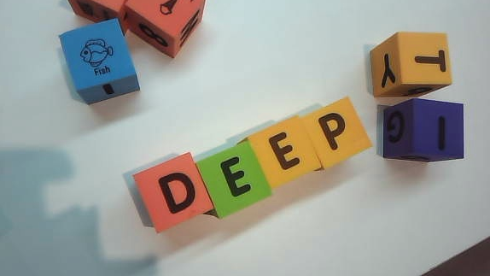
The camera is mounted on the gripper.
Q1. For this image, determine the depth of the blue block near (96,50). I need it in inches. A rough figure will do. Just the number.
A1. 13

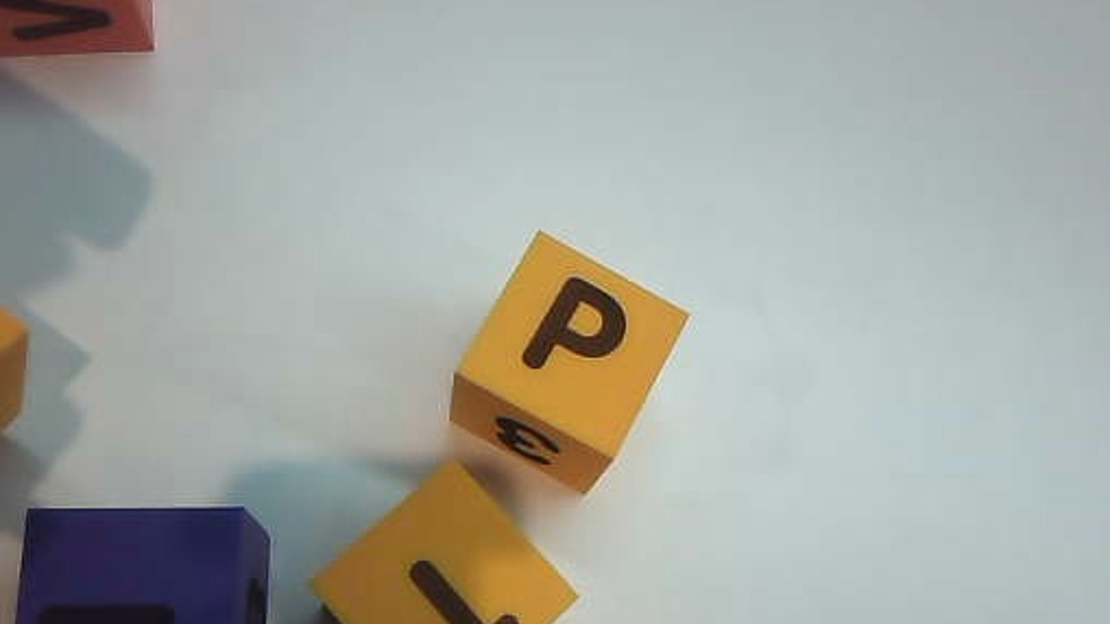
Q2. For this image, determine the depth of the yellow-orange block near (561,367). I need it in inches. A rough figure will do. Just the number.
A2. 11

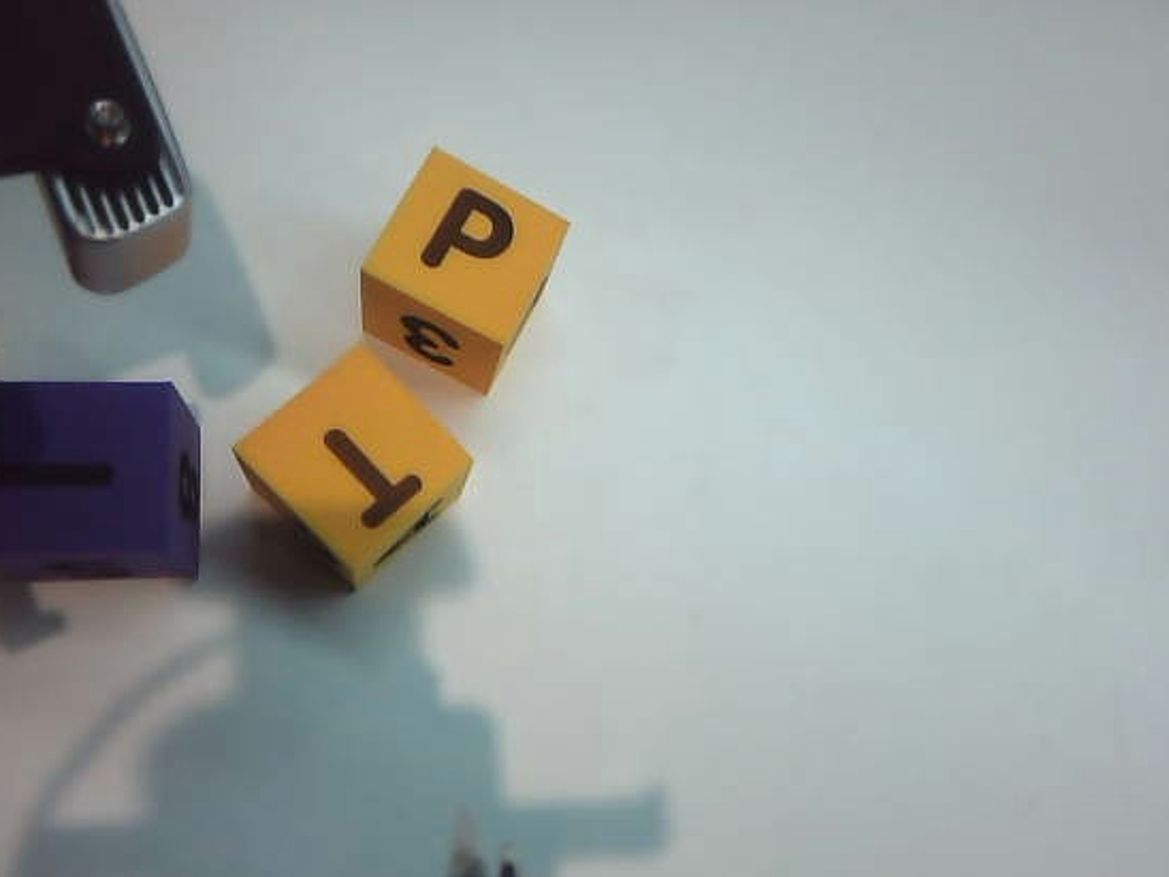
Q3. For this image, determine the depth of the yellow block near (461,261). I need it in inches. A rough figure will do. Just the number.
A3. 12

